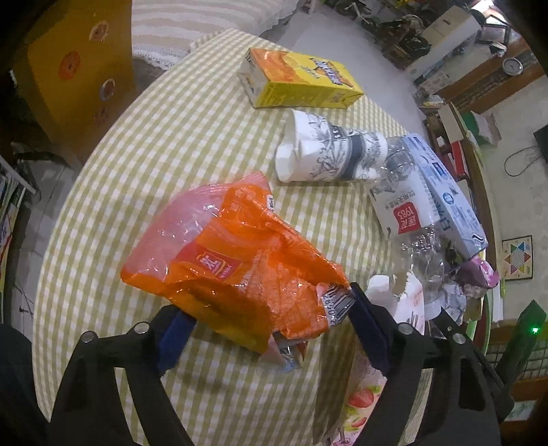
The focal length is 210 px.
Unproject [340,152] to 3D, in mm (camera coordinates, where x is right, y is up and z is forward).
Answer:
(43, 51, 126)

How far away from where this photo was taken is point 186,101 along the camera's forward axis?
144 mm

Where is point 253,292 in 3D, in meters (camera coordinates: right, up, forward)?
(-0.008, -0.024, 0.082)

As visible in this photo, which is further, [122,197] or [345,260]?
[345,260]

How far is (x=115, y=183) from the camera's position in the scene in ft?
0.37

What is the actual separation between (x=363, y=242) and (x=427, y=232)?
59 millimetres

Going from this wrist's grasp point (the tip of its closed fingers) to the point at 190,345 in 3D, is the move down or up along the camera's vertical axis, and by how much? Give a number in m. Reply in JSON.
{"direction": "down", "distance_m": 0.036}

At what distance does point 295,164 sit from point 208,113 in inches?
3.53

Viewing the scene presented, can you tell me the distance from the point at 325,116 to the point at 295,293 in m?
0.19

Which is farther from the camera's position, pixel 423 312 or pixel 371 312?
pixel 423 312

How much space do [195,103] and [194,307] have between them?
0.16 m

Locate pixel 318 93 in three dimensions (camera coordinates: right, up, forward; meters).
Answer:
(0.043, 0.134, 0.172)

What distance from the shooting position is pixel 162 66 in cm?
20.1

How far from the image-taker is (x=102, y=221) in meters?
0.10

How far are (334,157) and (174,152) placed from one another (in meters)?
0.11

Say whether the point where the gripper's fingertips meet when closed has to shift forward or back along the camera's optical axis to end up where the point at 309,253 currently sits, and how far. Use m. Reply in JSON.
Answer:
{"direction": "back", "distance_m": 0.035}

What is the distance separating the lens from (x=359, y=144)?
0.428ft

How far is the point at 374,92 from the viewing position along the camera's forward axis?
117.4 cm

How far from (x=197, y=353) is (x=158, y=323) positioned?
0.06m

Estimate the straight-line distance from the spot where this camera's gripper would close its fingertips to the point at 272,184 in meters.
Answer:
0.07

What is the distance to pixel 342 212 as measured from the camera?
0.565ft

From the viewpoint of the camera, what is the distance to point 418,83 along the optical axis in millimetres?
1841

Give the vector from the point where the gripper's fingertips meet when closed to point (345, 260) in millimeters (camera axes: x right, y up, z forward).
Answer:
(58, 11, 32)

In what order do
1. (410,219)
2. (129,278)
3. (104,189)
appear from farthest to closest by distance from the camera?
(410,219) → (104,189) → (129,278)

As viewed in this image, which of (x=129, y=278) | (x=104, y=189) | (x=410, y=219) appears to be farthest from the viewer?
(x=410, y=219)

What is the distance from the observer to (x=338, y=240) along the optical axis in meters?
0.16
